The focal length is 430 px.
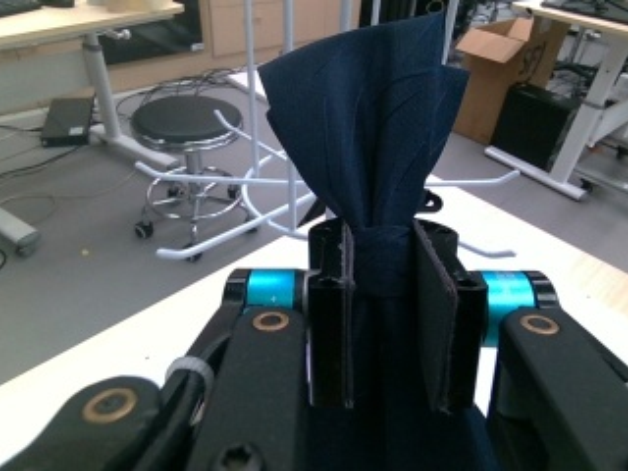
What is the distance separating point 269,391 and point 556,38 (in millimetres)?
2541

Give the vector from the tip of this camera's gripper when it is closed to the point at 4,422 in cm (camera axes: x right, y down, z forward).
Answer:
(-26.5, 14.4, 24.3)

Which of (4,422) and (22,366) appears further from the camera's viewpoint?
(22,366)

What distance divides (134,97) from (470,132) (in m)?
1.829

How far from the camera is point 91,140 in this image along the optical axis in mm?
1950

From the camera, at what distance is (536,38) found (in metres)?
1.900

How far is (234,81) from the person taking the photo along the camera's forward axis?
260.9 centimetres

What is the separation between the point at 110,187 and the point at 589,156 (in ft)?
7.534

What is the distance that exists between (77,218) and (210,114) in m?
0.664

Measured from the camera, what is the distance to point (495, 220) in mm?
606

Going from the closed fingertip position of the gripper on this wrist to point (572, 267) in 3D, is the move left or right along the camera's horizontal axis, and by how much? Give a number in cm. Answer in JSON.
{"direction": "right", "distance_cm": 32.1}

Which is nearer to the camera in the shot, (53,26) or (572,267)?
(572,267)

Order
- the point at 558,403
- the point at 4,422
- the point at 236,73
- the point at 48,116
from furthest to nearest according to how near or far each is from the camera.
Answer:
the point at 236,73 → the point at 48,116 → the point at 4,422 → the point at 558,403

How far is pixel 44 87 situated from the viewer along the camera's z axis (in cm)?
159.3

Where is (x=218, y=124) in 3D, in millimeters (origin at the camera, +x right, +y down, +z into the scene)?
(-271, -319, 1242)

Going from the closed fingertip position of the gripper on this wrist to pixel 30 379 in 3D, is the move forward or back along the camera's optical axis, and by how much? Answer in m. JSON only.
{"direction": "forward", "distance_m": 0.274}

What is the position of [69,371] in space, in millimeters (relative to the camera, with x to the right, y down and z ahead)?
(-218, 122, 393)

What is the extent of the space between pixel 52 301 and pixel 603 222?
203.5cm

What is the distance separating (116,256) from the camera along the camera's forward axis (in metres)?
1.411

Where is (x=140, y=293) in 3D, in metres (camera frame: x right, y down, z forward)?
(-0.515, 0.173, 1.300)

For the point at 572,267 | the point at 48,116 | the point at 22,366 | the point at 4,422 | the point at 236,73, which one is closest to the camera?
the point at 4,422

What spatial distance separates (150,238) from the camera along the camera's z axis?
148.3cm

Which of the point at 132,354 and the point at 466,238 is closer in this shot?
the point at 132,354

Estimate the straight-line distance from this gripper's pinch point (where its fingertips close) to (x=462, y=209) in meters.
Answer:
0.552

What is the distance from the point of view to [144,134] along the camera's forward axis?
1188 mm

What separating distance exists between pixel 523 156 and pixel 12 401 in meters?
2.150

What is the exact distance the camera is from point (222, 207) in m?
1.601
